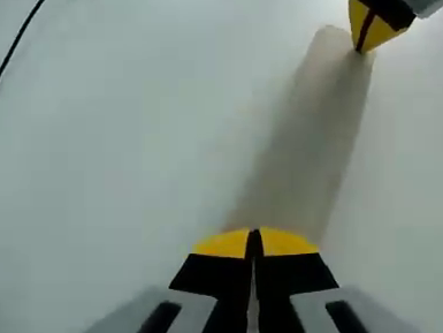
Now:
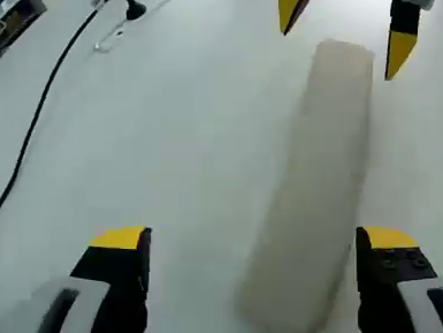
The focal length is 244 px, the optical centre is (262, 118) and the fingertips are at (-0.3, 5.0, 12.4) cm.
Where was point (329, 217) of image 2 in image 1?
[300, 217]
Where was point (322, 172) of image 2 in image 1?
[297, 168]
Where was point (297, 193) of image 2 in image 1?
[267, 186]
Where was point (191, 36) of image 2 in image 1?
out of view
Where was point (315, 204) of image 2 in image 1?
[284, 201]
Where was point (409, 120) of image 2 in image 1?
[393, 130]
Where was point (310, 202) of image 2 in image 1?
[279, 198]
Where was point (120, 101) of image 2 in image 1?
[95, 50]
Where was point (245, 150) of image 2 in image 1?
[219, 129]
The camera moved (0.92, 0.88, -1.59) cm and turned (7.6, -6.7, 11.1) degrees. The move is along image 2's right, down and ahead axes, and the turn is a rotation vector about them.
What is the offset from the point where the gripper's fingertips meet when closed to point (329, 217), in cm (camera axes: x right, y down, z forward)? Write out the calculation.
In image 1: (300, 217)
Lens distortion: too large to triangulate
Estimated depth ≈ 15.9 cm
Right of the camera ≈ 4.8 cm
Down from the camera ≈ 7.0 cm
From the fingertips = (right, down, depth) − fingertips = (4.8, 7.0, 15.9) − (-0.3, 5.0, 12.4) = (5.1, 2.0, 3.5) cm
Between the fingers? no
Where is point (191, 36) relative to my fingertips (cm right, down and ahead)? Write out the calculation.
In image 1: out of view, so can't triangulate
Estimated depth ≈ 29.4 cm
Right of the camera ≈ -9.2 cm
Down from the camera ≈ -10.6 cm
From the fingertips = (right, down, depth) − fingertips = (-9.2, -10.6, 29.4) − (-0.3, 5.0, 12.4) = (-8.9, -15.6, 17.0) cm
Between the fingers? no
